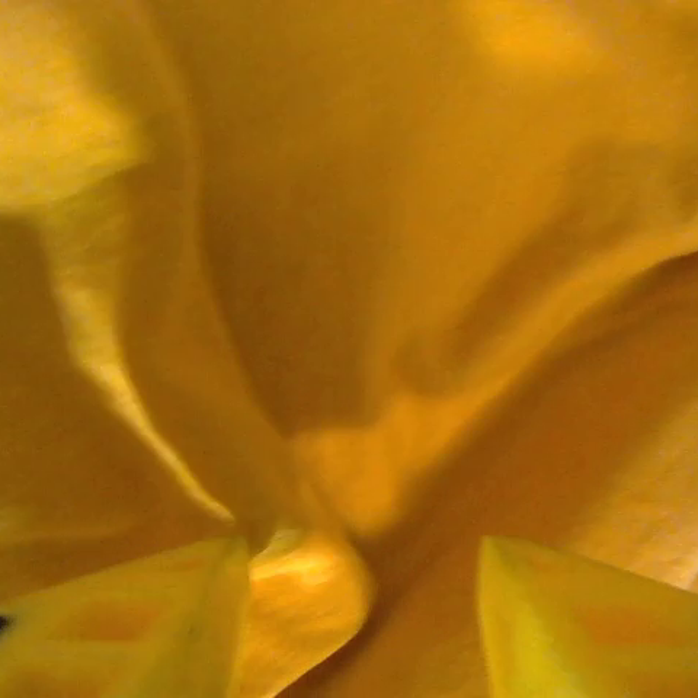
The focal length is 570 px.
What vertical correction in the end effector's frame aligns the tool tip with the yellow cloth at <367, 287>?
up 0.029 m
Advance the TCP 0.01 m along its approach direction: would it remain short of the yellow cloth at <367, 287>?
yes
